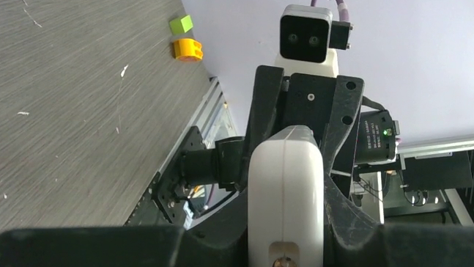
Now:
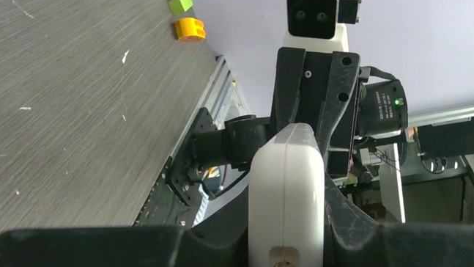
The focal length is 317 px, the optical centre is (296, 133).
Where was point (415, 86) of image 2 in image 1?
[400, 119]
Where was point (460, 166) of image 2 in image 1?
[440, 202]
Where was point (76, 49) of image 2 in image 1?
[78, 60]
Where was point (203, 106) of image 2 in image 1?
[194, 125]
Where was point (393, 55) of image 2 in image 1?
[380, 88]
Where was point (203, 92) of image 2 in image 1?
[195, 110]
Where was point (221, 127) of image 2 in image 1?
[211, 146]
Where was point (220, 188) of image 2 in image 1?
[204, 208]
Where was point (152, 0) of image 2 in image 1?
[154, 19]
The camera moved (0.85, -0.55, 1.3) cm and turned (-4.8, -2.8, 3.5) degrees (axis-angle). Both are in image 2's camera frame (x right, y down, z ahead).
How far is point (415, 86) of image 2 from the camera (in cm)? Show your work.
Match in image 1: (400, 119)
Lens distortion: small
Corrected for the turn = (400, 119) rotated by (4.8, 2.8, -3.5) degrees = (416, 85)
Parallax in x = 416 - 415 = 1 px, too small to triangulate
Estimated depth ~ 82.0 cm
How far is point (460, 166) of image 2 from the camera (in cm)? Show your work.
Match in image 1: (440, 202)
Lens distortion: small
Corrected for the turn = (440, 202) rotated by (4.8, 2.8, -3.5) degrees = (460, 167)
Parallax in y = 167 - 166 = 1 px, too small to triangulate
Estimated depth ~ 446.2 cm
